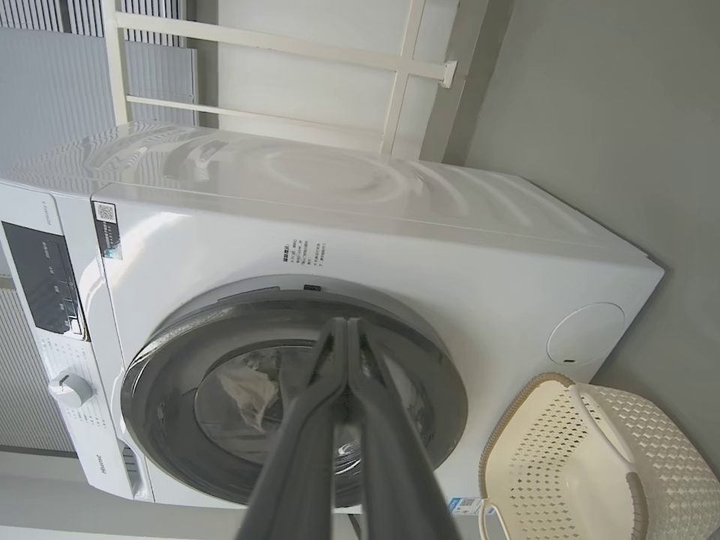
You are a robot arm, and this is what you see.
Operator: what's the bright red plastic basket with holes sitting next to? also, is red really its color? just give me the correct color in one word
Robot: cream
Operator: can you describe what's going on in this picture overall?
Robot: a white front-loading washing machine stands on a gray floor with some laundry visible through its closed door, and a perforated laundry basket sits beside it. there's a pale metal frame behind the machine, and a dark gripper reaches in from the edge of the view. the whole image looks turned on its side.
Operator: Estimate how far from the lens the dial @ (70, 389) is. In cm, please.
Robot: 47.2
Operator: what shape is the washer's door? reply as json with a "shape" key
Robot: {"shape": "round"}
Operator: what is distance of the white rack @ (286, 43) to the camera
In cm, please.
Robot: 94.7
